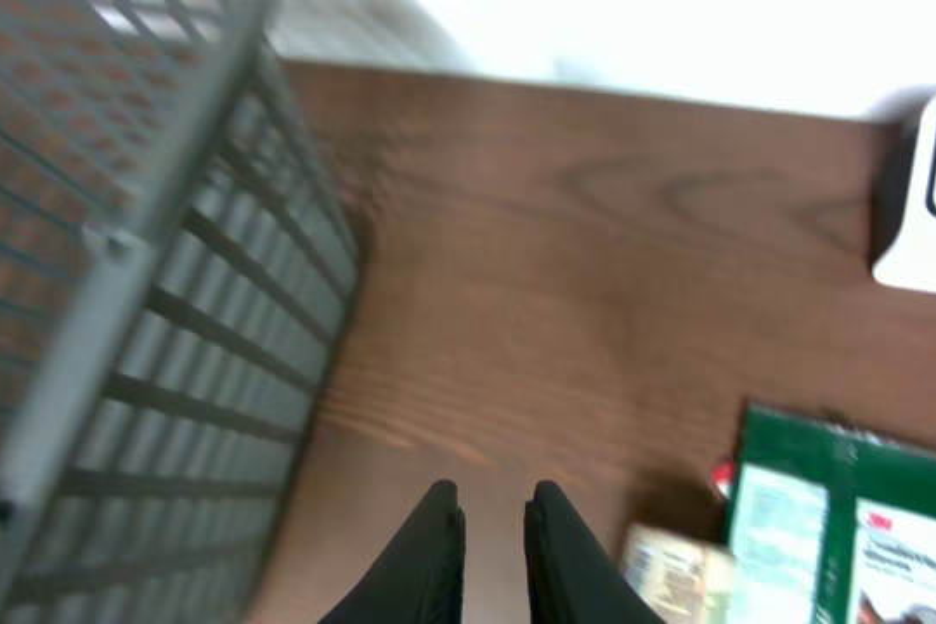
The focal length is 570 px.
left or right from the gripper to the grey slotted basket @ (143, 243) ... Left.
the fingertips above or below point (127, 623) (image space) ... Above.
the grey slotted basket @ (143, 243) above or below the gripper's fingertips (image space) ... Above.
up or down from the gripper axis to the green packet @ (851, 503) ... Down.
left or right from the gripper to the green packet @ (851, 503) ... Right.
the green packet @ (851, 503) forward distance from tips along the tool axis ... 7.8 in.
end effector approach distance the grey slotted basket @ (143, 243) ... 4.4 in.
